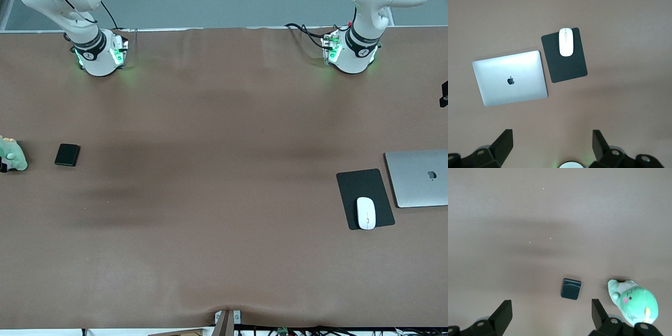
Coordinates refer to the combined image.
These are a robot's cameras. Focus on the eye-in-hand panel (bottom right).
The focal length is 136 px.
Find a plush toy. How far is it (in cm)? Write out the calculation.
Location: (635, 302)
Endpoints: (619, 310), (647, 289)
Span in pixels = sqrt((647 - 619)**2 + (310 - 289)**2) = 35 px
Real span ~ 10.9 cm
Distance from the camera = focal length * real span / span in pixels = 136 * 10.9 / 35 = 42.4 cm
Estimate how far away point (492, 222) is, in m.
0.52
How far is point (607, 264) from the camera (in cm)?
53.4
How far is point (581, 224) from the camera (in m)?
0.50
